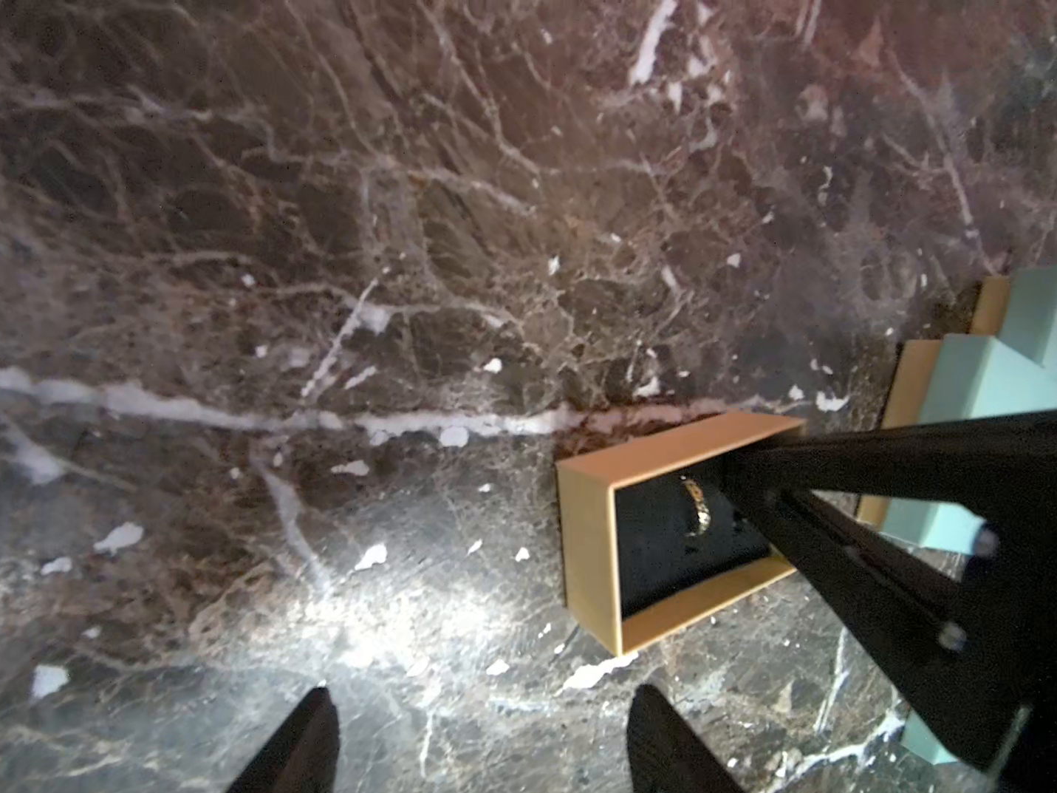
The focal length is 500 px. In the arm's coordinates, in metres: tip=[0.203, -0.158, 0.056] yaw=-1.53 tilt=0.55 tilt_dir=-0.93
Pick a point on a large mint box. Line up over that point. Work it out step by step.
Large mint box: at (985, 380)
Where the gripper would land: (402, 602)
Gap right in the image ≈ 0.222 m
Gap up in the image ≈ 0.050 m
Image right, in the arm's axes = (cos(yaw), sin(yaw)) = (cos(-1.53), sin(-1.53)) = (0.041, -0.999)
Image up, in the arm's axes = (-sin(yaw), cos(yaw)) = (0.999, 0.041)
Move = gap right · image right + gap up · image up = 0.222 · (0.041, -0.999) + 0.050 · (0.999, 0.041) = (0.059, -0.220) m
New position = tip + move = (0.203, -0.158) + (0.059, -0.220) = (0.262, -0.378) m
Distance to move = √(0.059² + (-0.220)²) = 0.228 m
Lined up to begin with (within 0.02 m)? 0.228 ≥ 0.02, so no
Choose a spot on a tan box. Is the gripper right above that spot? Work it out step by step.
Tan box: at (620, 466)
Where the gripper would land: (402, 602)
Gap right in the image ≈ 0.056 m
Gap up in the image ≈ 0.034 m
Image right, in the arm's axes = (cos(yaw), sin(yaw)) = (cos(-1.53), sin(-1.53)) = (0.041, -0.999)
Image up, in the arm's axes = (-sin(yaw), cos(yaw)) = (0.999, 0.041)
Move = gap right · image right + gap up · image up = 0.056 · (0.041, -0.999) + 0.034 · (0.999, 0.041) = (0.036, -0.055) m
New position = tip + move = (0.203, -0.158) + (0.036, -0.055) = (0.239, -0.213) m
Distance to move = √(0.036² + (-0.055)²) = 0.066 m
Lined up (within 0.02 m)? 0.066 ≥ 0.02, so no
